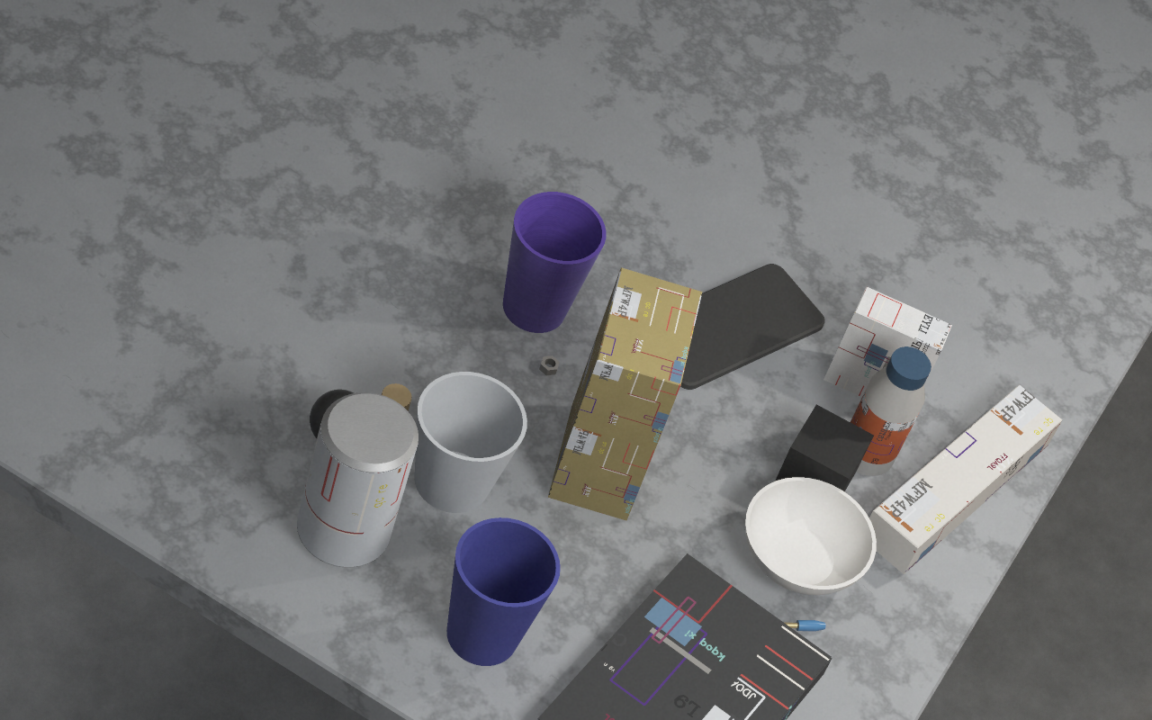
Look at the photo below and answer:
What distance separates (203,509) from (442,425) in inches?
7.09

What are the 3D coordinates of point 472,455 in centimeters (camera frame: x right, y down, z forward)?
(-7.4, 6.9, 212.2)

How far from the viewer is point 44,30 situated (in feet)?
7.527

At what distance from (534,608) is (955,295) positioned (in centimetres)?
53.7

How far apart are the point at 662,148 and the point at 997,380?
0.324m

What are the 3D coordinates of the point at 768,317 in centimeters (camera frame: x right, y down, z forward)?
(14.7, -3.3, 226.2)

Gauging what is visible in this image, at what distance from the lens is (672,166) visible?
2.350 metres

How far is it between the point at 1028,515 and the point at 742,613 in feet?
0.880

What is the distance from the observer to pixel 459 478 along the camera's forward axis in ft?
6.727

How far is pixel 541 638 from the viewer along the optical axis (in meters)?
2.046

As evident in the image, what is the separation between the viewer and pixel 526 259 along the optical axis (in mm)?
2146

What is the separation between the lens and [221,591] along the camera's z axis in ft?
6.607

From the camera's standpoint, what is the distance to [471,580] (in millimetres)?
2023

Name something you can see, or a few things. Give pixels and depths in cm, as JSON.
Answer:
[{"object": "cup", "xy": [550, 258], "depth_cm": 213.6}, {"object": "phone", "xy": [747, 323], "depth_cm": 225.4}]

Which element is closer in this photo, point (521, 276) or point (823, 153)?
point (521, 276)

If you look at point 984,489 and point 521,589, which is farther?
point 984,489

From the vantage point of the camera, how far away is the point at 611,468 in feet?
6.830
